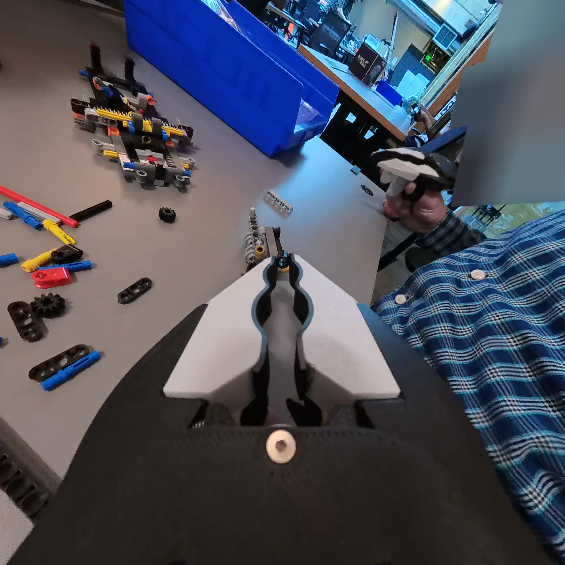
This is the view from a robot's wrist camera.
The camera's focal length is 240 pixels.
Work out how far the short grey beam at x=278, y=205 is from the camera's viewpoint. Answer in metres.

0.305 metres

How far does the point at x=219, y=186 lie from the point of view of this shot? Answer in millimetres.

269 millimetres

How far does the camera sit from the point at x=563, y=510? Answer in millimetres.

119 millimetres

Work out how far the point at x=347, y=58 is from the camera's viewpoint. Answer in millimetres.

4443 millimetres

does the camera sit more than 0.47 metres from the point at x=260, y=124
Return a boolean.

false

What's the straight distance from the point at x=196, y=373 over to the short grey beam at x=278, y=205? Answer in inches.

10.6 inches

